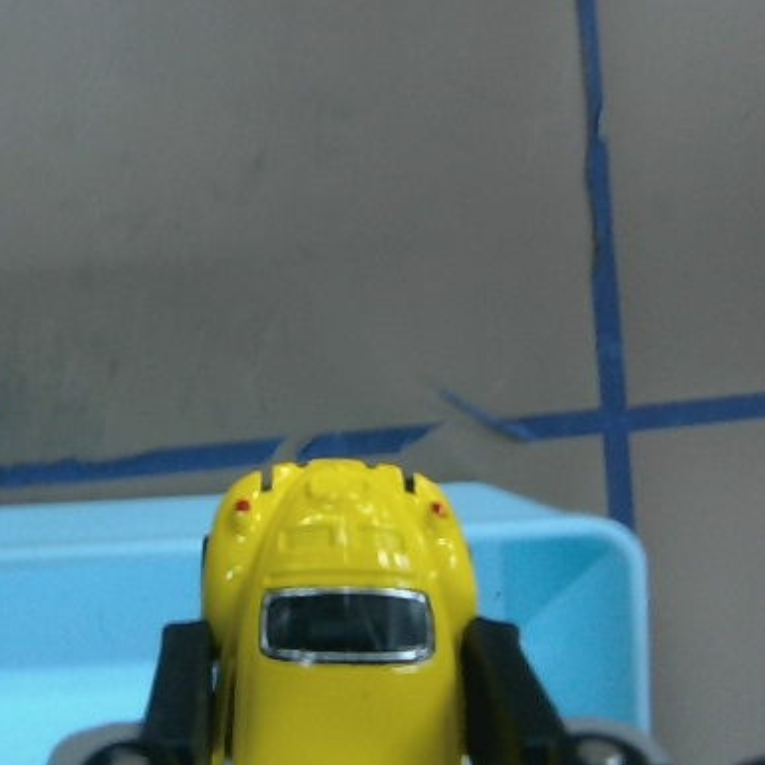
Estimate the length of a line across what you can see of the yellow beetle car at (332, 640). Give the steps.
Actual size ≈ 3.9 cm
Opposite edges: (215, 640), (459, 640)
Size in the image = 459 - 215 = 244 px
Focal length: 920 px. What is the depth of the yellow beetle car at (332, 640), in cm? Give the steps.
Distance = focal length * actual size / size in the image = 920 * 3.9 / 244 = 14.7 cm
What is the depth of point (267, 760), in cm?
13.4
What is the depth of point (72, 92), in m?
0.335
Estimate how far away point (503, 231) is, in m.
0.340
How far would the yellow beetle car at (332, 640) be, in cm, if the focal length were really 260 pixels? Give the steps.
Distance = focal length * actual size / size in the image = 260 * 3.9 / 244 = 4.2 cm
